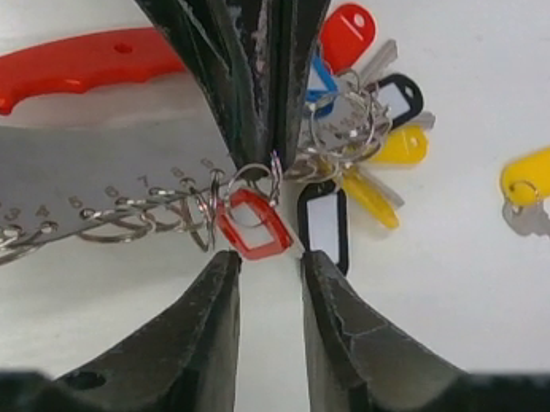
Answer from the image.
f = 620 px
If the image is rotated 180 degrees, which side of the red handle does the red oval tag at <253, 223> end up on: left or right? left
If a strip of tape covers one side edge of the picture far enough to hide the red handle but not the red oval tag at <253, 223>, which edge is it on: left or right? left
